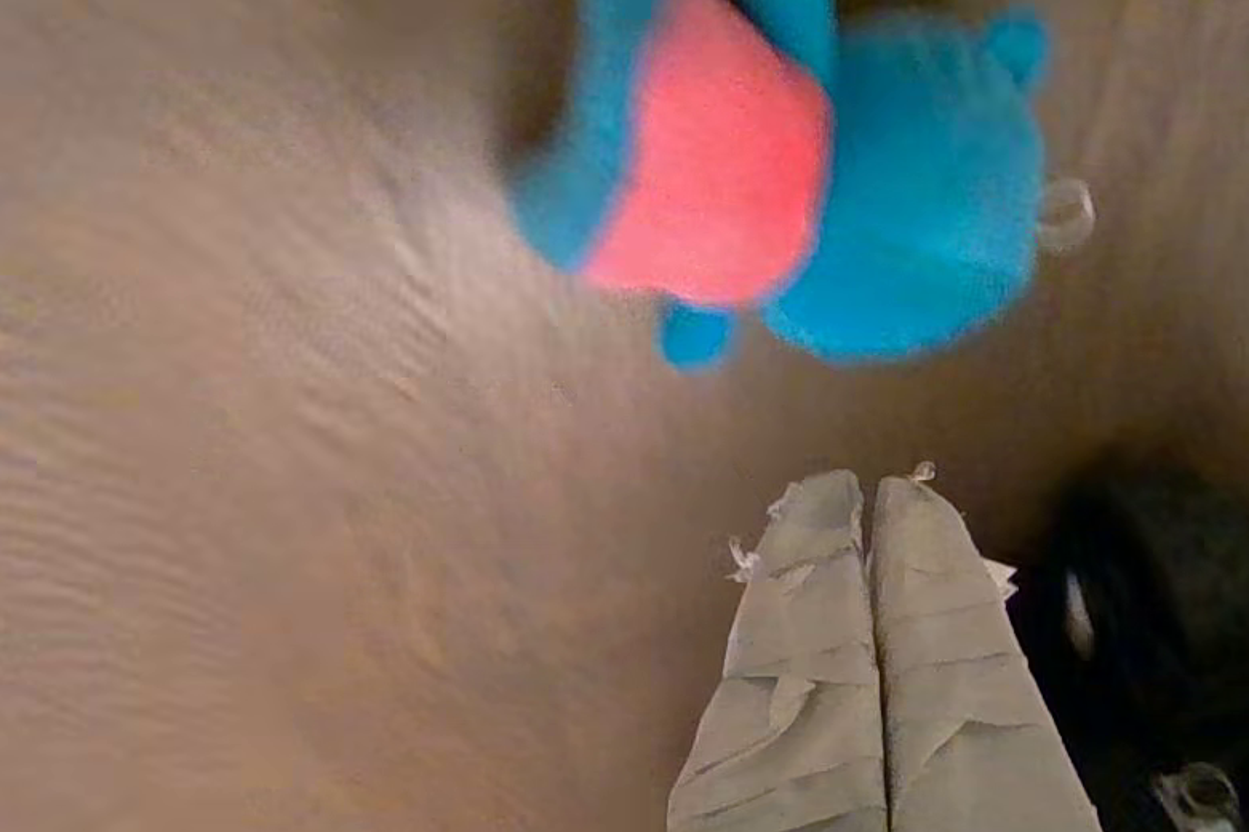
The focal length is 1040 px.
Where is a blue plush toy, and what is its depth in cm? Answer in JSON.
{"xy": [786, 170], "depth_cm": 29.3}
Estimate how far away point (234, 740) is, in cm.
50.1
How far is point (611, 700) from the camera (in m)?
0.588
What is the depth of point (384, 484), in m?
0.419
